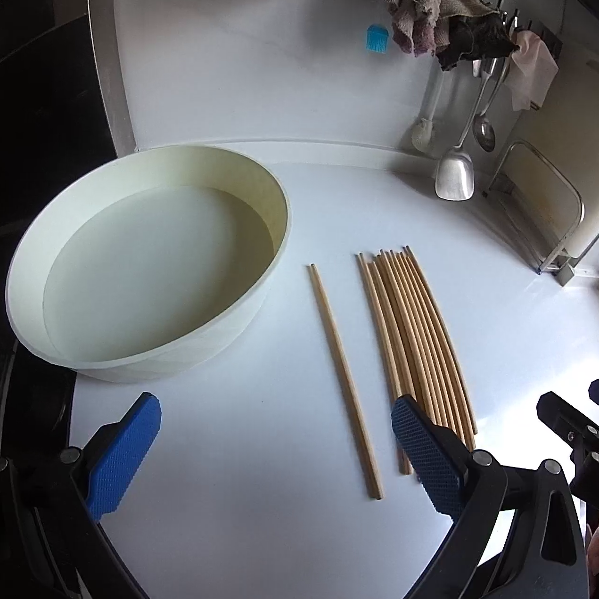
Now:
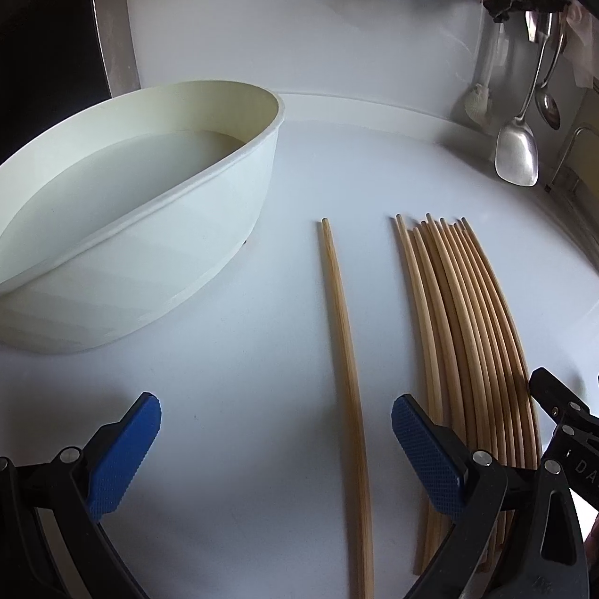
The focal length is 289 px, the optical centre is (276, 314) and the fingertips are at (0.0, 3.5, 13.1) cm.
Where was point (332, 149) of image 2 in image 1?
[305, 195]
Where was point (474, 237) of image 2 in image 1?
[415, 263]
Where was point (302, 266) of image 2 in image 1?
[305, 302]
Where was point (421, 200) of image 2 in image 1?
[375, 232]
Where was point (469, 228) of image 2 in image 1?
[411, 255]
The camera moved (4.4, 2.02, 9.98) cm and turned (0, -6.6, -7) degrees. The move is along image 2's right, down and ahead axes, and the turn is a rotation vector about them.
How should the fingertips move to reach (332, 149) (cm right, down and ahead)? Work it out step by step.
In image 1: (305, 195)
Lens distortion: too large to triangulate
Estimated depth ≈ 25.0 cm
Right of the camera ≈ 5.5 cm
Down from the camera ≈ -16.4 cm
From the fingertips = (right, down, depth) - fingertips = (5.5, -16.4, 25.0) - (0.0, 3.5, 13.1) = (5.5, -19.9, 11.9) cm
Between the fingers? no
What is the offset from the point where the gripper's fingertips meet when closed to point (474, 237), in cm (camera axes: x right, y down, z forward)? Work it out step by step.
In image 1: (415, 263)
Lens distortion: too large to triangulate
Estimated depth ≈ 17.8 cm
Right of the camera ≈ 15.2 cm
Down from the camera ≈ -5.9 cm
From the fingertips = (right, down, depth) - fingertips = (15.2, -5.9, 17.8) - (0.0, 3.5, 13.1) = (15.2, -9.4, 4.7) cm
Between the fingers? no
